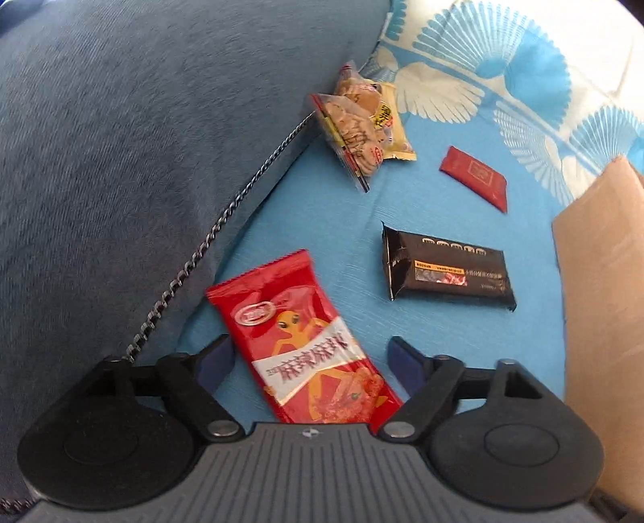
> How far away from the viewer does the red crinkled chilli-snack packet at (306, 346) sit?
152 millimeters
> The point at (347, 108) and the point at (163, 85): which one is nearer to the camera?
The point at (163, 85)
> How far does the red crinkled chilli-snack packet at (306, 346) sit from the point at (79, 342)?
108 millimeters
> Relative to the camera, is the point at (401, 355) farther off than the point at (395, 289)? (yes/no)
No
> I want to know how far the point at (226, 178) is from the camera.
138 millimeters
